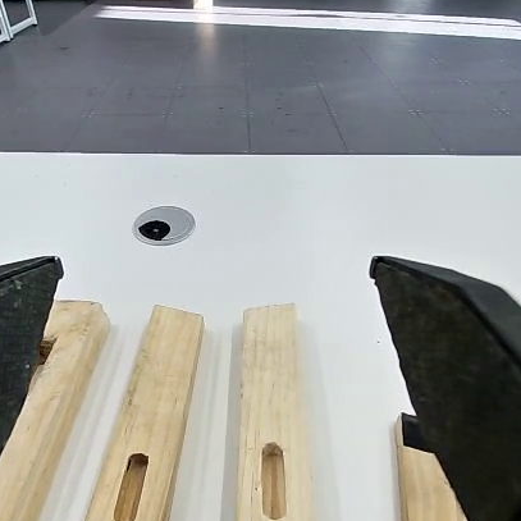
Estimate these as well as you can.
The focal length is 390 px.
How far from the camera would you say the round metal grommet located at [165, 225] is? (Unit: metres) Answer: Roughly 0.362 metres
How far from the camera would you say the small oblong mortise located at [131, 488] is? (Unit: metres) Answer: Roughly 0.182 metres
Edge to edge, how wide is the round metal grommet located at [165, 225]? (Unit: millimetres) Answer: Roughly 58 millimetres
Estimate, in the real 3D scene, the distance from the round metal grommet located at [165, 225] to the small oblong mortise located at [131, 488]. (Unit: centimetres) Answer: Roughly 22.3 centimetres
